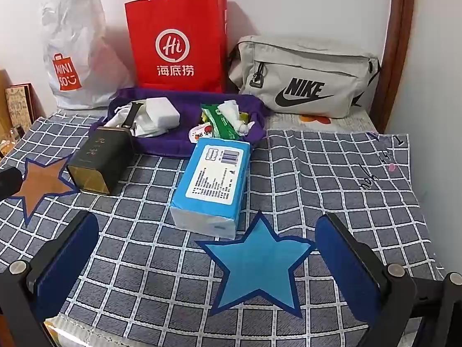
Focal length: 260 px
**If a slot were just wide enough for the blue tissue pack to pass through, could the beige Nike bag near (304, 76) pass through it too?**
no

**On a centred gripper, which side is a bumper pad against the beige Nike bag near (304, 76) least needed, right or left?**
left

